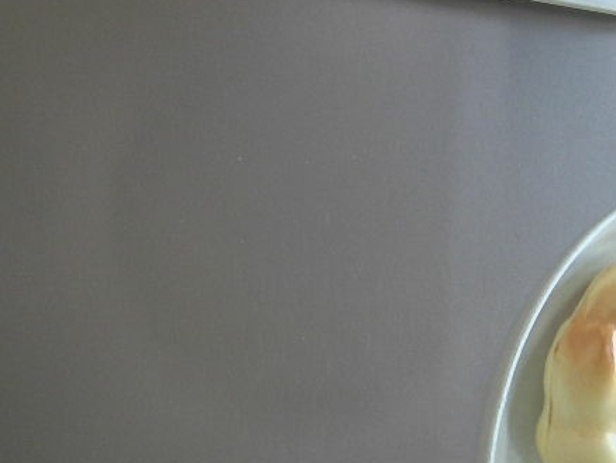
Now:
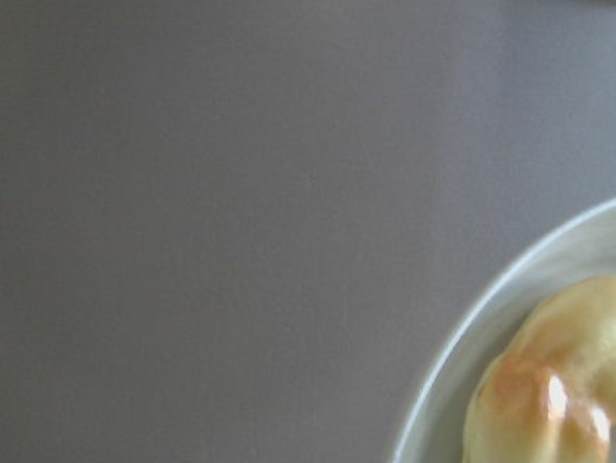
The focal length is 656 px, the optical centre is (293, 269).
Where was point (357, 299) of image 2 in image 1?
[377, 326]
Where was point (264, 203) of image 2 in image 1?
[284, 237]
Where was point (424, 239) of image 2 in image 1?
[440, 264]
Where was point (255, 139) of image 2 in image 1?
[274, 176]
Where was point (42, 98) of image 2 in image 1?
[72, 147]
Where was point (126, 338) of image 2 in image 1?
[157, 372]
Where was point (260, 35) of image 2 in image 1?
[274, 78]
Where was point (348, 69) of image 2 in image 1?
[360, 106]
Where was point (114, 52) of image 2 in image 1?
[138, 101]
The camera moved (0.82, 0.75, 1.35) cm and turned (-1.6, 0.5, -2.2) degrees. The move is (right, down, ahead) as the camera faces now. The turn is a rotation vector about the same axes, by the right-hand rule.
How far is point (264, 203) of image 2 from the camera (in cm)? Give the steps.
Match in image 1: (284, 237)
Lens distortion: small
Without the rotation = (284, 237) rotated by (1.6, -0.5, 2.2) degrees = (280, 218)
Parallax in x = 280 − 264 = 16 px
Pixels from centre = 280 − 293 = -13 px
Depth = (focal length × move right − pixels from centre × move ahead) ÷ parallax = (656 × 0.82 − (-13) × 1.35) ÷ 16 = (537.92 − (-17.55)) ÷ 16 = 555.47 ÷ 16 = 34.7 cm
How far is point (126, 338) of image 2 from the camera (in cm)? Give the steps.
Match in image 1: (157, 372)
Lens distortion: small
Without the rotation = (157, 372) rotated by (1.6, -0.5, 2.2) degrees = (148, 348)
Parallax in x = 148 − 126 = 22 px
Pixels from centre = 148 − 293 = -145 px
Depth = (focal length × move right − pixels from centre × move ahead) ÷ parallax = (656 × 0.82 − (-145) × 1.35) ÷ 22 = (537.92 − (-195.75)) ÷ 22 = 733.67 ÷ 22 = 33.3 cm
